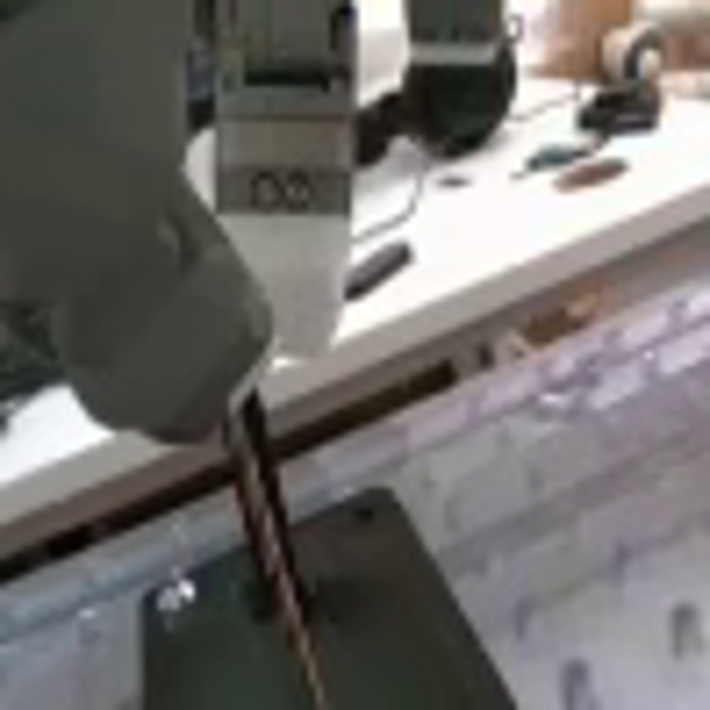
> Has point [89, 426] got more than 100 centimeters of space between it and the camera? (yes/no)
No.
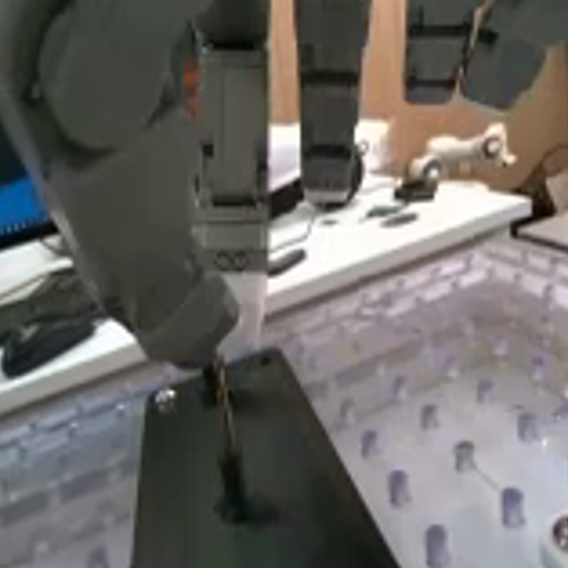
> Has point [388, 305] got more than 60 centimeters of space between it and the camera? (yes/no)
No.
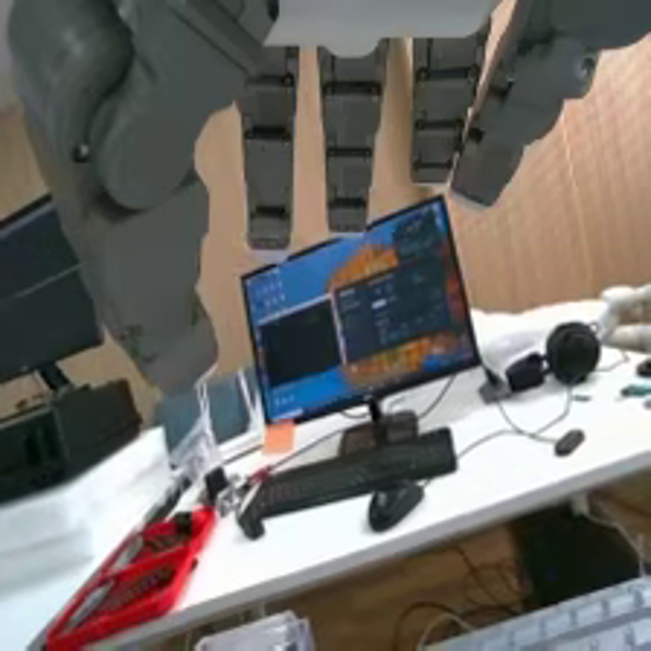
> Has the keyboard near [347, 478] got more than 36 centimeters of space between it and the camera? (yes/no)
Yes.
